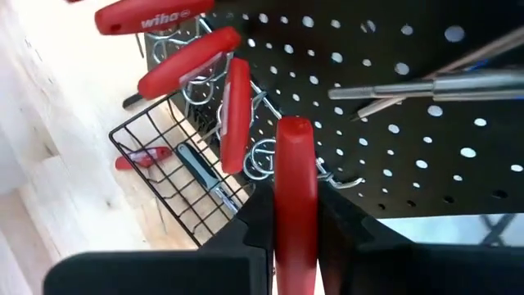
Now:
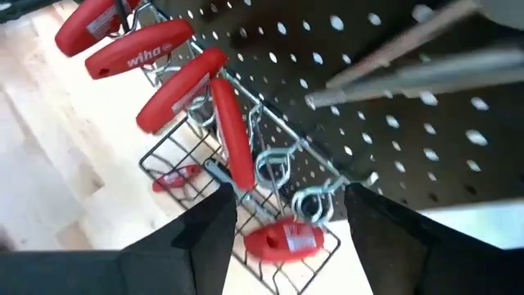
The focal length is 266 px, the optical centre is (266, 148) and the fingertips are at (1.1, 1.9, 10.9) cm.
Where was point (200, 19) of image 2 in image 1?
out of view
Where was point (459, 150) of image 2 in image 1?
[448, 160]
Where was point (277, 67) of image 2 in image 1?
[289, 60]
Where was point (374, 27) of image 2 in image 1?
[405, 37]
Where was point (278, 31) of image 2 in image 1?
[303, 24]
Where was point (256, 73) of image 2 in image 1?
[264, 62]
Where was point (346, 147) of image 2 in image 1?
[338, 149]
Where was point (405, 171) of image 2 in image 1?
[391, 177]
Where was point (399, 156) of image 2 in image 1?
[390, 161]
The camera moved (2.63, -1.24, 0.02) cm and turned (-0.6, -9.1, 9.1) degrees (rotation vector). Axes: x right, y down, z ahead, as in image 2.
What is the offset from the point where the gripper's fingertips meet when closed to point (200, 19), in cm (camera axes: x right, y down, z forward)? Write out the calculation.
In image 1: out of view, so can't triangulate
Depth: about 19.0 cm
Right of the camera = (x - centre x) * depth / focal length = (200 - 266) * 19.0 / 266 = -4.7 cm
Down from the camera = (y - centre y) * depth / focal length = (19 - 148) * 19.0 / 266 = -9.2 cm
From the fingertips = (right, down, depth) - fingertips = (-4.7, -9.2, 19.0) - (1.1, 1.9, 10.9) = (-5.8, -11.1, 8.1) cm
Is that point where the fingertips would close? no
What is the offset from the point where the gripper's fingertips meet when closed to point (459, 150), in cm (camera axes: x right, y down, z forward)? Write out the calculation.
In image 1: (448, 160)
Lens distortion: small
Without the rotation = (448, 160) rotated by (0.6, 9.1, -9.1) degrees = (517, 122)
Shift in x = 517 - 459 = 58 px
Pixels from centre = 517 - 266 = 251 px
Depth = (focal length * move right - pixels from centre * move ahead) / shift = (266 * 2.63 - 251 * 0.02) / 58 = (699.58 - 5.02) / 58 = 694.56 / 58 = 12.0 cm
Right of the camera = (x - centre x) * depth / focal length = (459 - 266) * 12.0 / 266 = 8.7 cm
Down from the camera = (y - centre y) * depth / focal length = (150 - 148) * 12.0 / 266 = 0.1 cm
From the fingertips = (right, down, depth) - fingertips = (8.7, 0.1, 12.0) - (1.1, 1.9, 10.9) = (7.6, -1.8, 1.1) cm
Is that point where the fingertips would close? no
